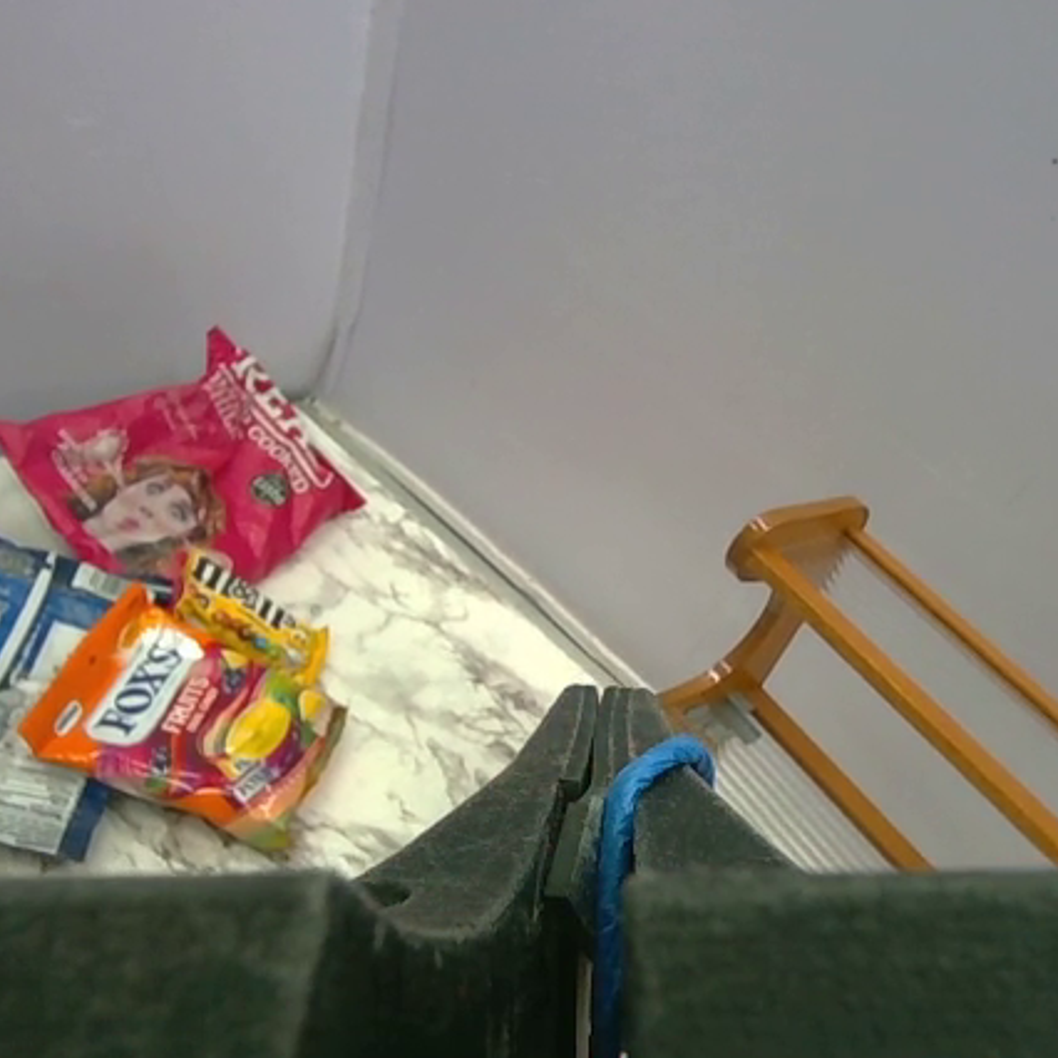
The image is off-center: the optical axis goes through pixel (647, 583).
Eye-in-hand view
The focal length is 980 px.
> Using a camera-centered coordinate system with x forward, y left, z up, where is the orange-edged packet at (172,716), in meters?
(0.587, 0.287, -0.081)
